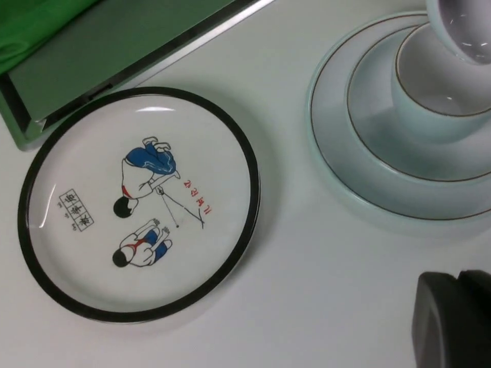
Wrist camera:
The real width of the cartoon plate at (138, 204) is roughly 0.187 metres.
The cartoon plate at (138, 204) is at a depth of 0.371 metres.
